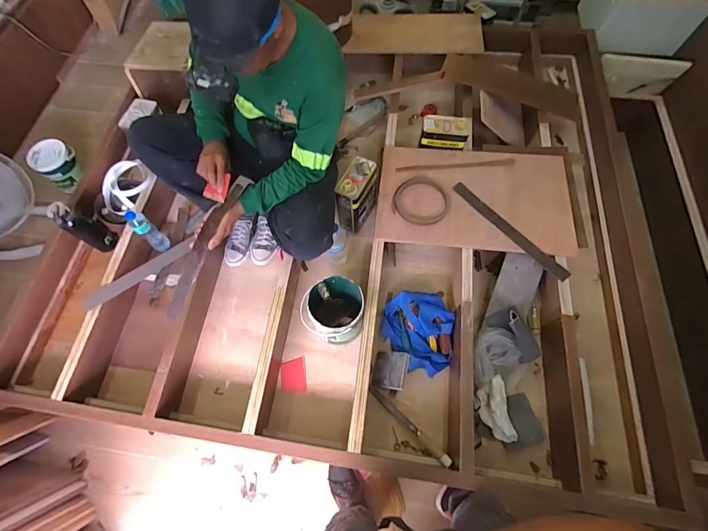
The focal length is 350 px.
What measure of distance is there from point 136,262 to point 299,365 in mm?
715

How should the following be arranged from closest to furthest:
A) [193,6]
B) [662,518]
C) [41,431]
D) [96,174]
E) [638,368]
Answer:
[193,6]
[662,518]
[638,368]
[41,431]
[96,174]

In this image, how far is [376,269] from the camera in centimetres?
117.1

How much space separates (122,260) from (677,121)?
2217 millimetres

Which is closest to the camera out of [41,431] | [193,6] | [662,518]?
[193,6]

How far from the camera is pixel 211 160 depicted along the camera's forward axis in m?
0.963

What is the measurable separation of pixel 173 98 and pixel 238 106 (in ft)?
2.142

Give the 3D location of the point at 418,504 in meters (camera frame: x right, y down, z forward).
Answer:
(0.212, 0.809, 1.209)

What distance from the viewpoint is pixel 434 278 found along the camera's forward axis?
129.8cm

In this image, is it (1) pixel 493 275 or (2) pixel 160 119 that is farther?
(1) pixel 493 275

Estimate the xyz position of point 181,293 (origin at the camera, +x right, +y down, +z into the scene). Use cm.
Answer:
(-49.6, 8.1, 97.9)

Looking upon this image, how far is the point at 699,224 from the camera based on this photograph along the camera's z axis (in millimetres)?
1372

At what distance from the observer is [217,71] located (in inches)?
27.08

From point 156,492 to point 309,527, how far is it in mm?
568

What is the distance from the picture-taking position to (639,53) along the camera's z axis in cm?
157.7

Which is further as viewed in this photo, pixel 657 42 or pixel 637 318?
pixel 657 42

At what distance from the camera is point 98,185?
1.394 metres

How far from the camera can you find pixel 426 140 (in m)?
1.321

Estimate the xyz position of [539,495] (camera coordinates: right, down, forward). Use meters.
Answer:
(0.447, 0.561, 0.887)

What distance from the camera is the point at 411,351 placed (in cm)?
115.5

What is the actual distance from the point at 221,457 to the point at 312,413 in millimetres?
439

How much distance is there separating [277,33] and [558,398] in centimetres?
124.0

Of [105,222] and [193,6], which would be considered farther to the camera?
[105,222]
